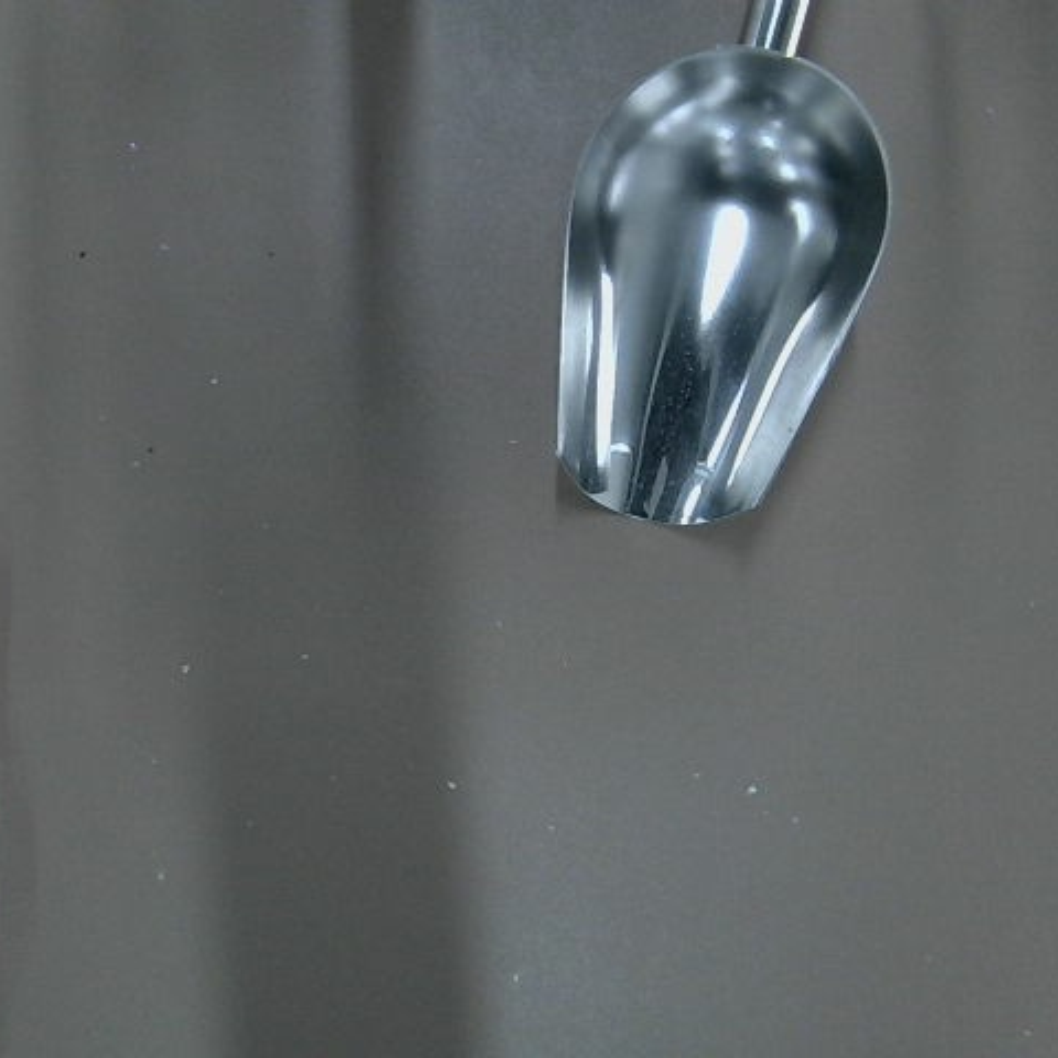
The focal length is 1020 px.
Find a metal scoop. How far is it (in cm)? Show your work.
Location: (730, 199)
Opposite edges: (569, 231), (866, 285)
Size in pixels = √((866 - 569)² + (285 - 231)²) = 302 px
Actual size ≈ 9.3 cm
Distance = focal length · actual size / size in pixels = 1020 · 9.3 / 302 = 31.4 cm
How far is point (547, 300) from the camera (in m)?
0.357
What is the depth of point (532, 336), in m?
0.357
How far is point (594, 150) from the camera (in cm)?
31.9
